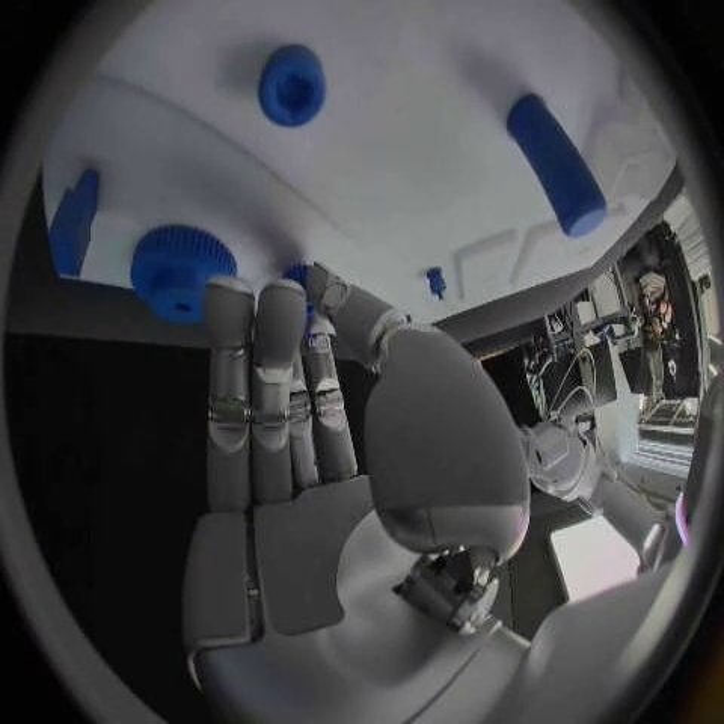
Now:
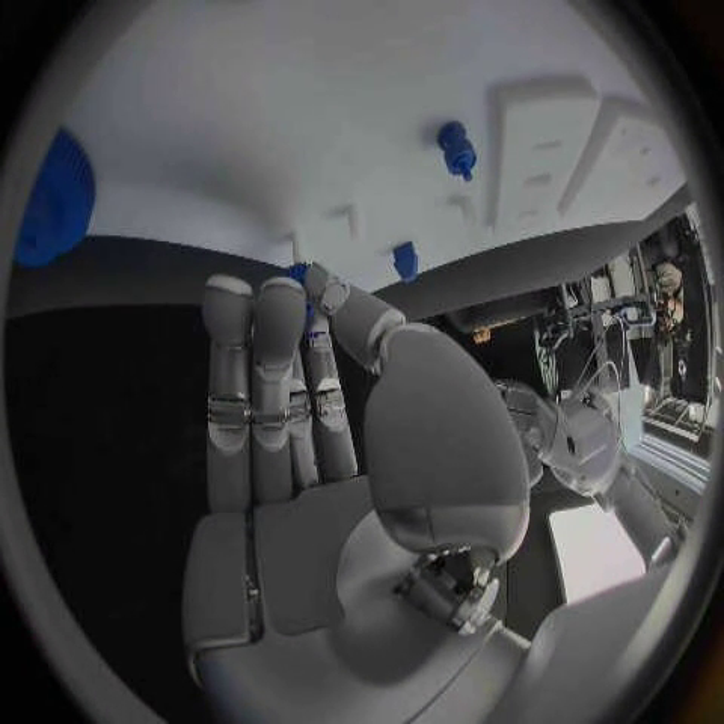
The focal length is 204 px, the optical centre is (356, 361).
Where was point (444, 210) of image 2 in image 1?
[428, 297]
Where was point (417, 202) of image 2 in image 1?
[411, 297]
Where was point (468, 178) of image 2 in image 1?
[438, 296]
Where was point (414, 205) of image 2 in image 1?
[409, 298]
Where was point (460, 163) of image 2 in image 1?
[435, 288]
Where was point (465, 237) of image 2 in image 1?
[444, 307]
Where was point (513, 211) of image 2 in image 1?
[474, 293]
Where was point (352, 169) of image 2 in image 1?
[377, 288]
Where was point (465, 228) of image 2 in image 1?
[443, 303]
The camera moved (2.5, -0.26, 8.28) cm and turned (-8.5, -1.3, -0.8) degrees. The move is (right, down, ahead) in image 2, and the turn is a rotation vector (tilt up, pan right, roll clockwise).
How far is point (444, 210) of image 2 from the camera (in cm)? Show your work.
Match in image 1: (428, 297)
Lens distortion: too large to triangulate
Depth by eye ≈ 12.0 cm
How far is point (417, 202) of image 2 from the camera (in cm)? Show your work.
Match in image 1: (411, 297)
Lens distortion: too large to triangulate
Depth by eye ≈ 11.1 cm
